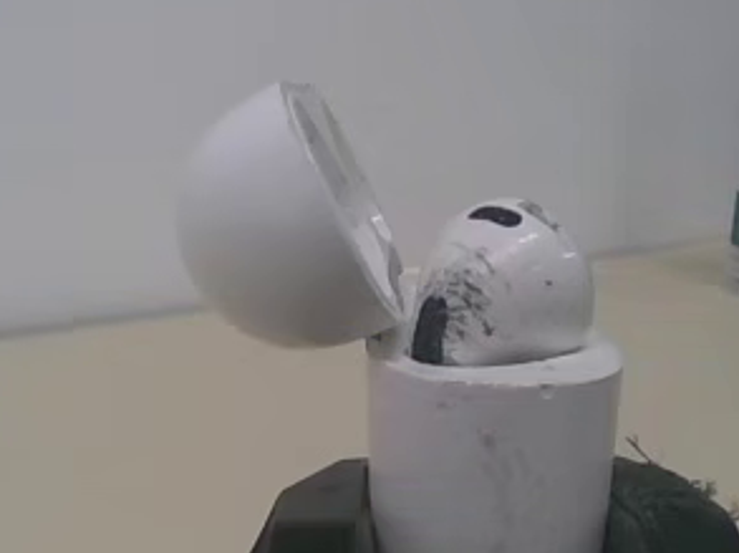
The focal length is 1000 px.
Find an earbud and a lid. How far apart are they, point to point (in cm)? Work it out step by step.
Earbud: at (505, 281), depth ≈ 7.7 cm
Lid: at (286, 243), depth ≈ 7.5 cm
Gap in the image plane ≈ 1.7 cm
Depth gap = 7.7 - 7.5 = 0.2 cm
Total distance = sqrt(gap in the image plane^2 + depth gap^2) = sqrt(1.7^2 + 0.2^2) = 1.7 cm
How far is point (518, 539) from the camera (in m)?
0.078
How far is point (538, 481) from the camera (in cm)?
7.6
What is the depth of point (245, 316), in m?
0.081
